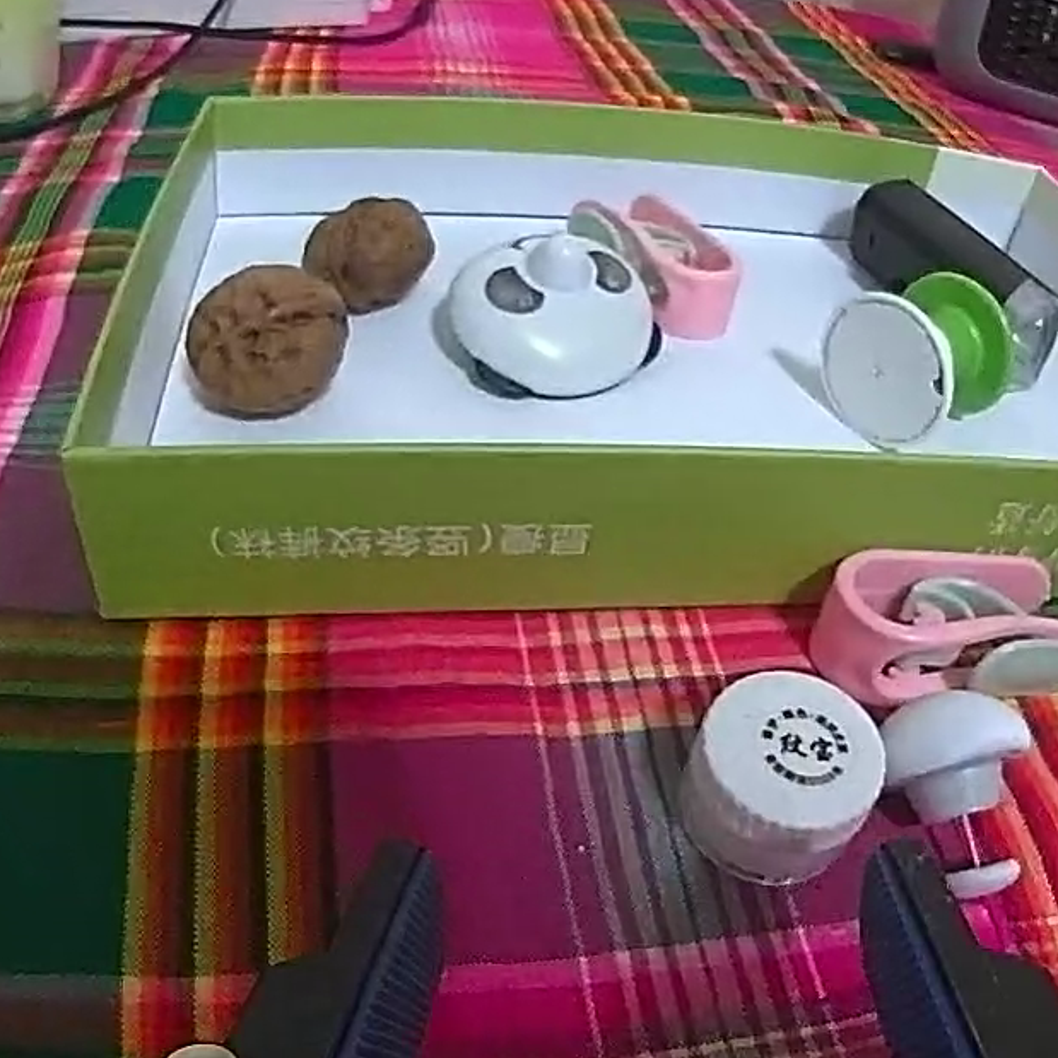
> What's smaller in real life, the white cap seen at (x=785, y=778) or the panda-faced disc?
The white cap.
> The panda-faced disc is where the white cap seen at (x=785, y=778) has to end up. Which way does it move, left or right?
Left.
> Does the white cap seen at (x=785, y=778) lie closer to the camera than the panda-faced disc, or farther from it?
Closer.
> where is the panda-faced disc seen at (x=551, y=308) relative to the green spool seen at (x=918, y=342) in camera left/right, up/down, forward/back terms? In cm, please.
Left by 7.5 centimetres, up by 0.8 centimetres, forward by 0.6 centimetres.
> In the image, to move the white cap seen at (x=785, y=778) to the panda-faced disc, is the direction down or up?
Up.
